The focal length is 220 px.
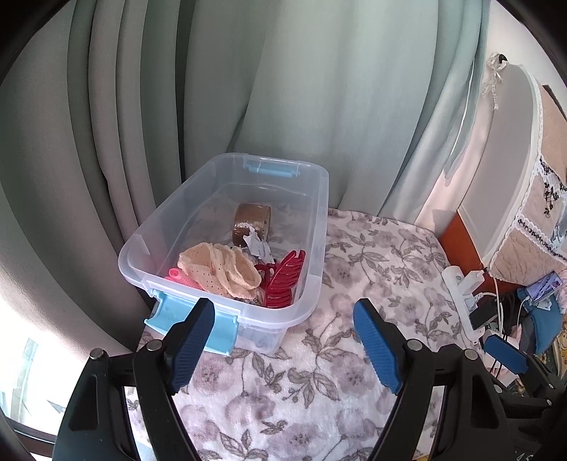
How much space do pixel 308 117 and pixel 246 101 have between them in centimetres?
13.8

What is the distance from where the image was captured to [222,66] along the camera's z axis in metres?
0.308

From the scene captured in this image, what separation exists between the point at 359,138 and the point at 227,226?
1.115ft

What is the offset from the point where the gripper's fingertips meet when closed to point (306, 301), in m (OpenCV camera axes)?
(0.019, 0.012, 0.041)

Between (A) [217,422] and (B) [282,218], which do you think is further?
(B) [282,218]

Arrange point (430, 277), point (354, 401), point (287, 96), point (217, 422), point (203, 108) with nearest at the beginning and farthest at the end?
point (217, 422) → point (354, 401) → point (287, 96) → point (203, 108) → point (430, 277)

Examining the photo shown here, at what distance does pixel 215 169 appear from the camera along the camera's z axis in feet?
1.184

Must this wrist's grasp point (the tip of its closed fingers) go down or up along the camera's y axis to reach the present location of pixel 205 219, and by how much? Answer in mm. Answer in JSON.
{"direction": "up", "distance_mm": 75}

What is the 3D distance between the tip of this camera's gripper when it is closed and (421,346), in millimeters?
85

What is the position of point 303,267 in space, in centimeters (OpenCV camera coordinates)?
(2.2, 2.5, 22.4)

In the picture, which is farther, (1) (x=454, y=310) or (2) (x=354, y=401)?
(1) (x=454, y=310)

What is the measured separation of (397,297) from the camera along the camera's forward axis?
0.364 metres

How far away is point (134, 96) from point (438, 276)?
0.660 meters

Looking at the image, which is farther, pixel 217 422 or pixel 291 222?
pixel 291 222

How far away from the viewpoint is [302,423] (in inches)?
8.22

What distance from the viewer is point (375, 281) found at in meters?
0.392

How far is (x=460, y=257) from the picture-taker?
408 mm

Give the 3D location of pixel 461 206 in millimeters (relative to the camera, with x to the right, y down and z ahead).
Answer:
(465, -97, 418)

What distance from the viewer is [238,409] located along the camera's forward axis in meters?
0.217

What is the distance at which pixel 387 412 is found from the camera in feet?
0.699

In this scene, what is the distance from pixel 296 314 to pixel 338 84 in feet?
1.306

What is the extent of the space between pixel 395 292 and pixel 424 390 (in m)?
0.372

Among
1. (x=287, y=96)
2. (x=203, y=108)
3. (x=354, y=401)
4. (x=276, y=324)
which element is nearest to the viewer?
(x=276, y=324)

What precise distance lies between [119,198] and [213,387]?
29.4 cm

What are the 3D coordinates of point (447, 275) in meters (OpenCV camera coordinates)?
(0.376, 0.072, 0.387)

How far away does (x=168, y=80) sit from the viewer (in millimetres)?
279

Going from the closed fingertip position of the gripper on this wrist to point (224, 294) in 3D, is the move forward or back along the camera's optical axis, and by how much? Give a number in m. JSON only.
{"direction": "forward", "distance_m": 0.107}
